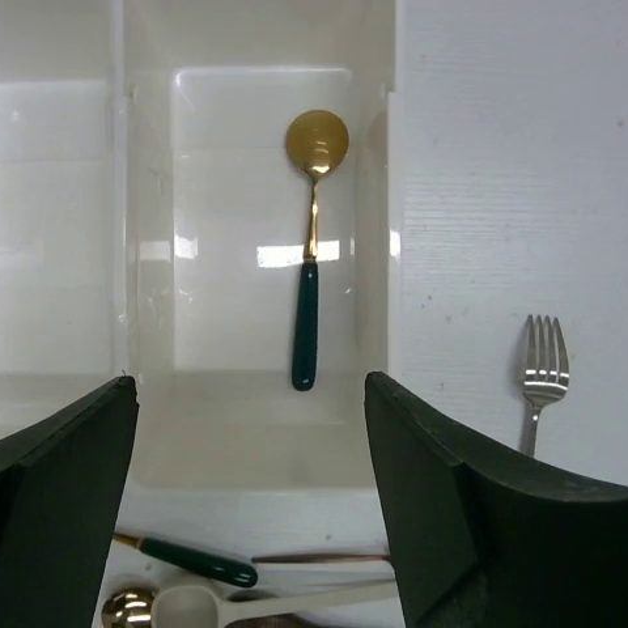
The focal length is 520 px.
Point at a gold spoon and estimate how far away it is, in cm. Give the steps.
Pixel: (319, 136)
Opposite edges: (317, 110), (317, 351)
Apparent size = 351 - 110 = 241 px
Physical size ≈ 15.7 cm
Depth = focal length * physical size / apparent size = 520 * 15.7 / 241 = 33.9 cm
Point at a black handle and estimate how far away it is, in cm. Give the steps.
Pixel: (305, 359)
Opposite edges: (302, 390), (310, 262)
Apparent size = sqrt((310 - 302)^2 + (390 - 262)^2) = 128 px
Physical size ≈ 8.4 cm
Depth = focal length * physical size / apparent size = 520 * 8.4 / 128 = 34.1 cm
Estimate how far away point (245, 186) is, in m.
0.343
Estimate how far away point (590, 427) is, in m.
0.341
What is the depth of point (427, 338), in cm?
34.5
